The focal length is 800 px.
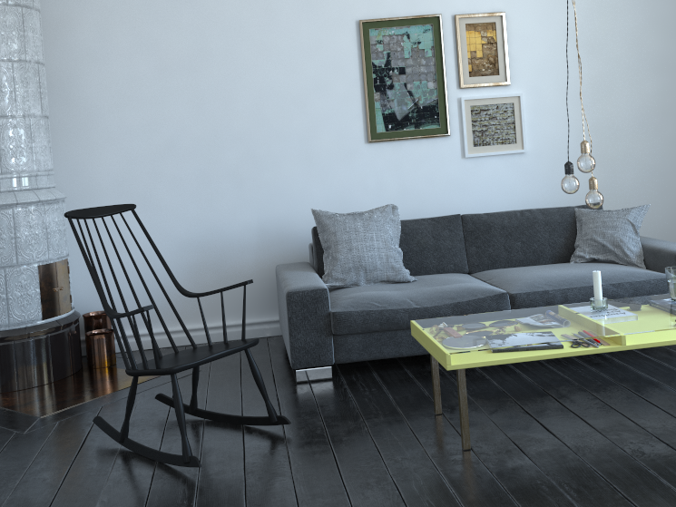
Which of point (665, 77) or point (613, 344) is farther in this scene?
point (665, 77)

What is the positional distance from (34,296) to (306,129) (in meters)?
1.94

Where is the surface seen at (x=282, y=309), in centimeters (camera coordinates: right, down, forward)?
(-31, 31, 459)

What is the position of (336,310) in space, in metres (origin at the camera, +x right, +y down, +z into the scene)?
(-0.01, 0.29, 4.17)

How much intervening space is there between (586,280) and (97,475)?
2657 millimetres

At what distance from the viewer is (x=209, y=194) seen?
5.16m

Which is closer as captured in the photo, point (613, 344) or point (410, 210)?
point (613, 344)

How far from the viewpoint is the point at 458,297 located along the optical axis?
4.28 m

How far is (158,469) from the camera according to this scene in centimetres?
322

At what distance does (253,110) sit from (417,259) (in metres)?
1.43

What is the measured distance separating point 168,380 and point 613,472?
246 cm

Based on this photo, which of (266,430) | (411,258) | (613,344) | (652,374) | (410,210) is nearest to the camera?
(613,344)

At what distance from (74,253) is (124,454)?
6.73ft

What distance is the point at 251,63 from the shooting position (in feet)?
16.7

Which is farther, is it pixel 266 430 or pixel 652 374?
pixel 652 374

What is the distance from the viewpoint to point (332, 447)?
3.30 m

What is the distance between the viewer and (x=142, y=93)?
5031 mm

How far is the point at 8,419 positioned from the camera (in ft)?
13.1

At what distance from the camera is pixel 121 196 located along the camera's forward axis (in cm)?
510

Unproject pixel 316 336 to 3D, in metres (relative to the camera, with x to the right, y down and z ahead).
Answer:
(-0.11, 0.42, 4.18)

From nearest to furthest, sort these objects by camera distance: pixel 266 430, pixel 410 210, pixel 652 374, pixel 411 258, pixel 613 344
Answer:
pixel 613 344, pixel 266 430, pixel 652 374, pixel 411 258, pixel 410 210

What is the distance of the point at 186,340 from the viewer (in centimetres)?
524

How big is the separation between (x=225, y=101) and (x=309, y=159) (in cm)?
67
